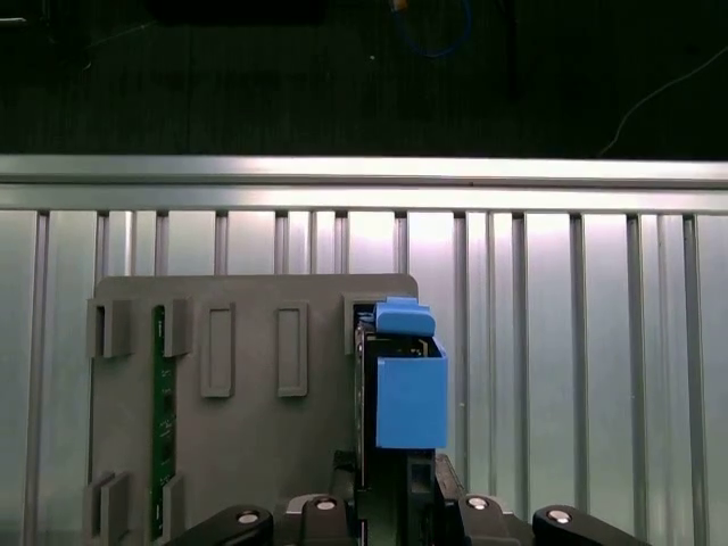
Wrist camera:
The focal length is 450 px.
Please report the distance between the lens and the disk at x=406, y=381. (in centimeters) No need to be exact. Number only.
12
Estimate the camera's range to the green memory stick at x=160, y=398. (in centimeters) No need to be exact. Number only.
26
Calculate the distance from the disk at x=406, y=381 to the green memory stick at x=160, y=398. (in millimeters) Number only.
200
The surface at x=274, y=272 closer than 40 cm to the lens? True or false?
true
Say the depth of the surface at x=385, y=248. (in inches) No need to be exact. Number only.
12
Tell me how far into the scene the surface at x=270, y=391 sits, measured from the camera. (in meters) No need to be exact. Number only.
0.28
